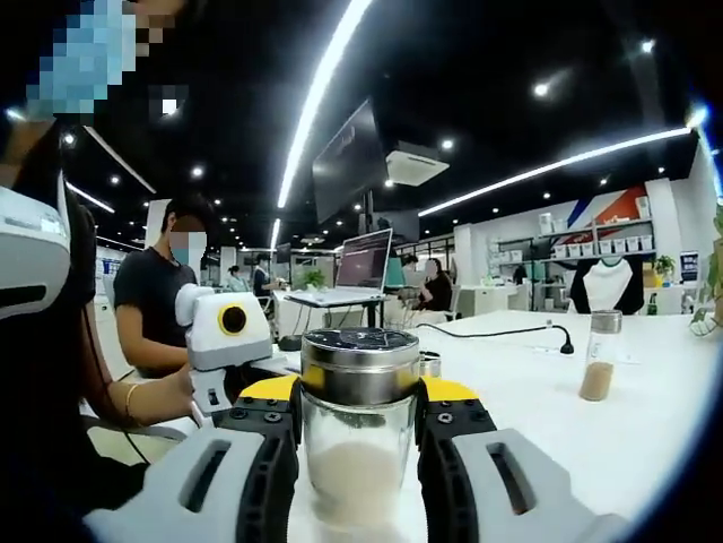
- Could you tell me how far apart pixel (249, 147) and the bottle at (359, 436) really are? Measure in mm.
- Close to 3945 mm.
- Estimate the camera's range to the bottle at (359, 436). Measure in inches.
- 3.2 in or so.
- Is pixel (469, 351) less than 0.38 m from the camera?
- no
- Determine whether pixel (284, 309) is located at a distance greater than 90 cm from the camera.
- yes
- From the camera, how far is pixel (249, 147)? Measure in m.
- 3.047 m.
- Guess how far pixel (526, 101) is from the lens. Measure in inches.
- Close to 70.4 in.
